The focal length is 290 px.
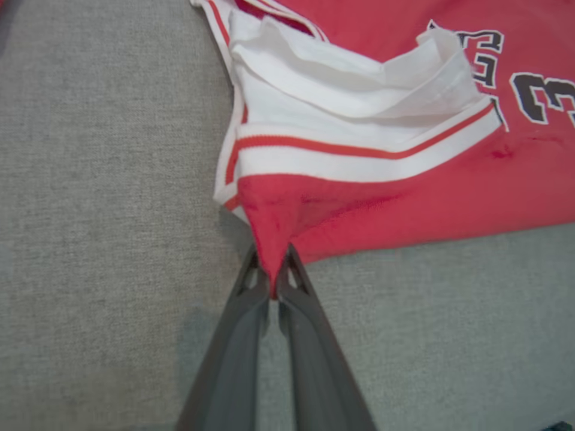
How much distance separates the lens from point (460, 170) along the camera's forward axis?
0.16 metres

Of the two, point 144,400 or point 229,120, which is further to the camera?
point 229,120

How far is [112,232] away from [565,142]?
278mm

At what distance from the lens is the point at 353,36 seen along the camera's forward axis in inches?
6.81

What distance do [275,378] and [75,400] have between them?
78 millimetres

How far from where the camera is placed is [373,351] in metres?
0.14

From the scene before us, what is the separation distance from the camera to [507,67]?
20.5 cm

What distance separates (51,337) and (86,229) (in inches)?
1.72

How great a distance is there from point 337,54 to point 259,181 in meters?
0.08

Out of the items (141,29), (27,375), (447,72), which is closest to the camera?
(27,375)

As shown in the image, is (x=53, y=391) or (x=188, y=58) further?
(x=188, y=58)

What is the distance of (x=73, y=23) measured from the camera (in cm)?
14.8

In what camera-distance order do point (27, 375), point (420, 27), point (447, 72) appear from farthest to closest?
1. point (420, 27)
2. point (447, 72)
3. point (27, 375)

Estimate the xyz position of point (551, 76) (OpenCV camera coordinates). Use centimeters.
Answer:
(19.8, -10.4, 21.5)

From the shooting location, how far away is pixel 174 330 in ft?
0.40

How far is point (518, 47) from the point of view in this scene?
0.21m

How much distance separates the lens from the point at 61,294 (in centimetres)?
11.5

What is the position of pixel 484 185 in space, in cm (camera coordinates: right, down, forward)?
(10.7, -1.6, 16.2)

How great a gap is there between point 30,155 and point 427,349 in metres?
0.21

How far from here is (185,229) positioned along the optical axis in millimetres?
131

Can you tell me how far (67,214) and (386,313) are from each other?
0.499 ft

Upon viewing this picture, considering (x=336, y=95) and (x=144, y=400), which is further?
(x=336, y=95)

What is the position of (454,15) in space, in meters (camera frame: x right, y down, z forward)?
(0.120, -0.144, 0.207)
